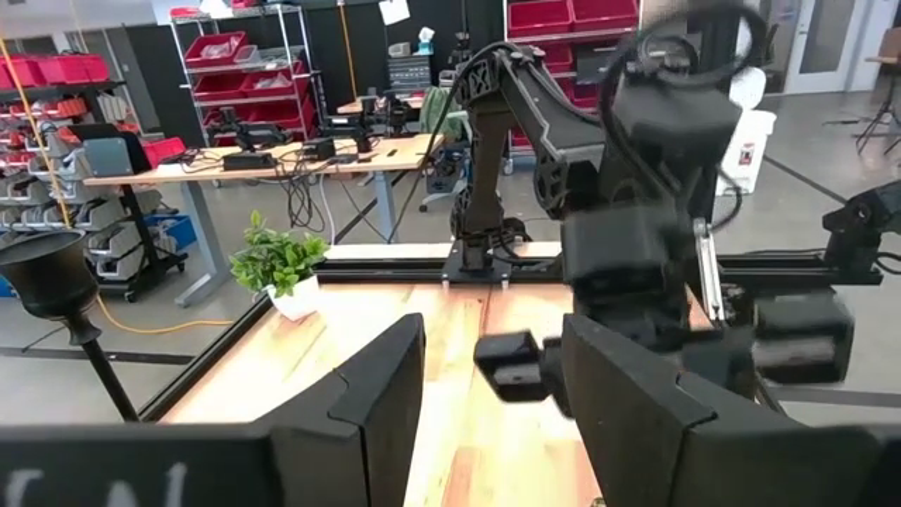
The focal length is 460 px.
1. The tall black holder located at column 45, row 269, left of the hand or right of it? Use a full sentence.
The tall black holder located at column 45, row 269 is positioned to the gripper's left.
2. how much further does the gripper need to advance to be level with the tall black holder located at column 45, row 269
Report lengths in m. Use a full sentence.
The fingertips would come level with the tall black holder located at column 45, row 269 after a forward move of 0.066 m.
